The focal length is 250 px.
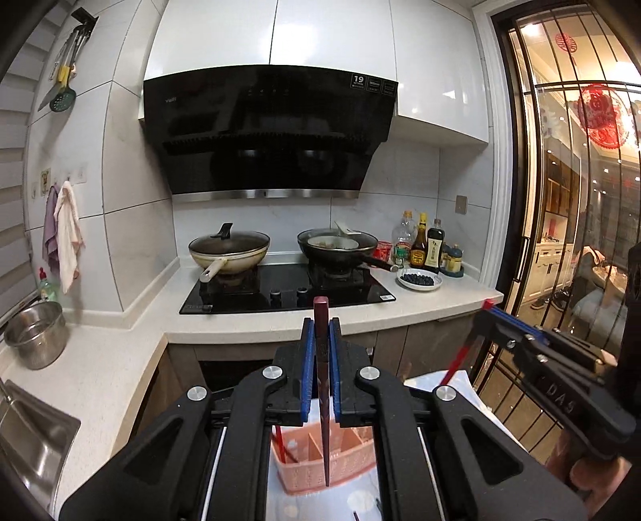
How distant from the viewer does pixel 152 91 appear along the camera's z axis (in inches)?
20.76

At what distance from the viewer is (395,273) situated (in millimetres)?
1111

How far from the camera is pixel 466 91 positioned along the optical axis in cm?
75.4

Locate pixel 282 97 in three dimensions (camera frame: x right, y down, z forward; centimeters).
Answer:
(-12.6, -52.5, 66.5)

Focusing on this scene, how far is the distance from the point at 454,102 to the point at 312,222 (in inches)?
34.57

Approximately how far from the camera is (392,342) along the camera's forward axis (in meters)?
0.806

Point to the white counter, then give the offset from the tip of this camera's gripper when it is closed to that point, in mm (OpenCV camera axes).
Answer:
(401,317), offset (260, 150, 628)

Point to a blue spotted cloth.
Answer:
[449,381]

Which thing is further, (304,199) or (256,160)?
(304,199)

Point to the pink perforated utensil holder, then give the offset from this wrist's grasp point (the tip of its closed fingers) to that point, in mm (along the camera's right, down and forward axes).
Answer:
[317, 461], offset (-5, 222, 108)

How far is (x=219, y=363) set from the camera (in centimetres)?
68.5

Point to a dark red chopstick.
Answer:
[323, 385]

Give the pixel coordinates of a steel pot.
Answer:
(36,333)

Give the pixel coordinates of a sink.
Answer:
(24, 433)

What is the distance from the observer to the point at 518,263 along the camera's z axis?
0.863 metres

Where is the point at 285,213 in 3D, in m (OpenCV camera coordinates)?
(-0.169, -0.225, 1.162)

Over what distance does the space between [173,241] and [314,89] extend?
0.921 m

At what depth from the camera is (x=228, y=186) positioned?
39.22 inches

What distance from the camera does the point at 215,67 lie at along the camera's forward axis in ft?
1.794

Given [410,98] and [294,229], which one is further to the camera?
[294,229]

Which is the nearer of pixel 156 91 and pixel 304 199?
pixel 156 91

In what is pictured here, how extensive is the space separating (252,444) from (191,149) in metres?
1.020

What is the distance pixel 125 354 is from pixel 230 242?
1.723 ft
